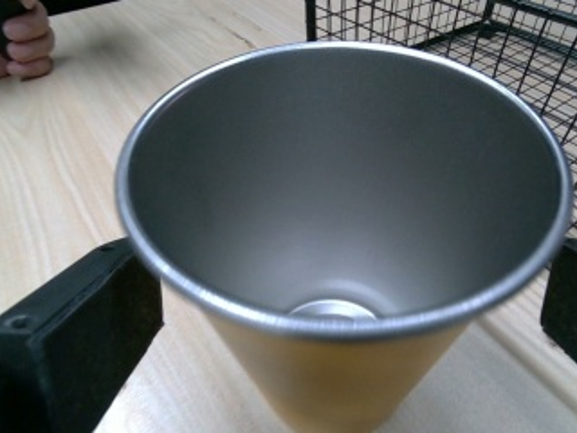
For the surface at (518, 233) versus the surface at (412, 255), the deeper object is the surface at (412, 255).
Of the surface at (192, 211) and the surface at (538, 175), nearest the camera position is the surface at (538, 175).
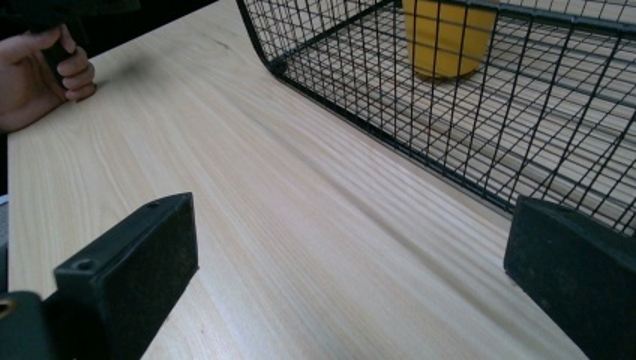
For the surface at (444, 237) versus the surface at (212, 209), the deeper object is the surface at (212, 209).
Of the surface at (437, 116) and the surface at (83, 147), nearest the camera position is the surface at (437, 116).
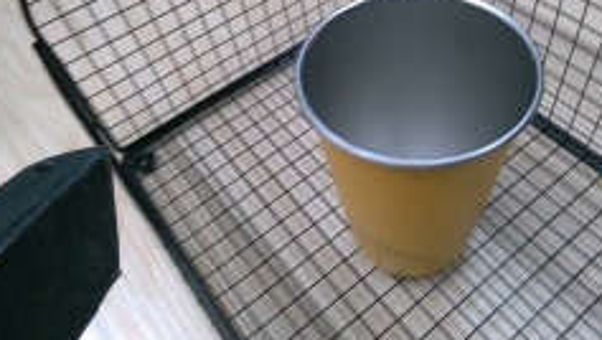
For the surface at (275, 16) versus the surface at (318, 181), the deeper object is the surface at (275, 16).
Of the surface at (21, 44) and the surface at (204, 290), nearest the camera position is the surface at (204, 290).
